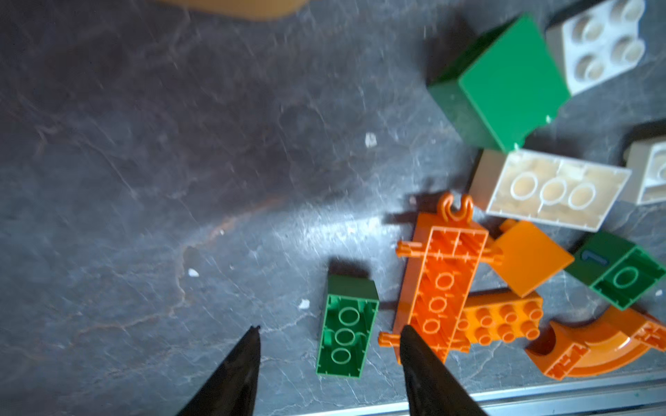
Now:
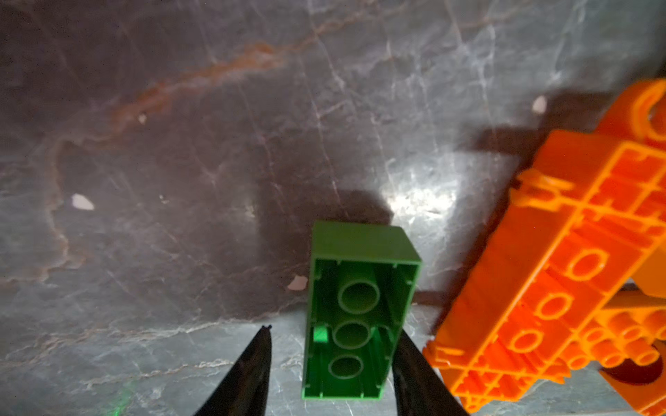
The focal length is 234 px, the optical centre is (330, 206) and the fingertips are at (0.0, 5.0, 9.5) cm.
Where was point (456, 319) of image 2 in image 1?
[398, 317]
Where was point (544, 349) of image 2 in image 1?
[445, 330]
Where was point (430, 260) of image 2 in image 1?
[379, 284]
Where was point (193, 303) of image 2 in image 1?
[247, 321]
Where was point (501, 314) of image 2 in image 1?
[409, 312]
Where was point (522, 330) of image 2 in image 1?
[426, 320]
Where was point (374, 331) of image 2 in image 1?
[357, 336]
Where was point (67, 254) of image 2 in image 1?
[184, 299]
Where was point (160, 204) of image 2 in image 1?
[229, 269]
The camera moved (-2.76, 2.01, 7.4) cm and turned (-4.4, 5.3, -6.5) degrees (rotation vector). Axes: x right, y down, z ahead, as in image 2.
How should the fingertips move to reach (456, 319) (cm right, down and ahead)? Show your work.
Match in image 1: (398, 317)
Lens distortion: small
Corrected for the turn = (398, 317) rotated by (4.4, -5.3, 6.5) degrees = (362, 299)
Shift in x = 362 - 456 = -94 px
Pixels from centre = 362 - 330 = 32 px
Depth = (focal length * move right - pixels from centre * move ahead) / shift = (234 * (-2.76) - 32 * 7.4) / (-94) = (-645.84 - 236.8) / (-94) = -882.64 / (-94) = 9.4 cm
Right of the camera ~ 5.1 cm
Down from the camera ~ 4.3 cm
From the fingertips = (right, down, depth) - fingertips = (5.1, 4.3, 9.4) - (0.0, 5.0, 9.5) = (5.1, -0.7, -0.1) cm
Between the fingers? no
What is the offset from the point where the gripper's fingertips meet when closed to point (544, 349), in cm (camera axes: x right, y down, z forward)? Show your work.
Match in image 1: (445, 330)
Lens distortion: small
Corrected for the turn = (445, 330) rotated by (4.4, -5.3, 6.5) degrees = (403, 314)
Shift in x = 403 - 544 = -141 px
Pixels from centre = 403 - 330 = 73 px
Depth = (focal length * move right - pixels from centre * move ahead) / shift = (234 * (-2.76) - 73 * 7.4) / (-141) = (-645.84 - 540.2) / (-141) = -1186.04 / (-141) = 8.4 cm
Right of the camera ~ 7.8 cm
Down from the camera ~ 4.9 cm
From the fingertips = (right, down, depth) - fingertips = (7.8, 4.9, 8.4) - (0.0, 5.0, 9.5) = (7.8, -0.1, -1.1) cm
Between the fingers? no
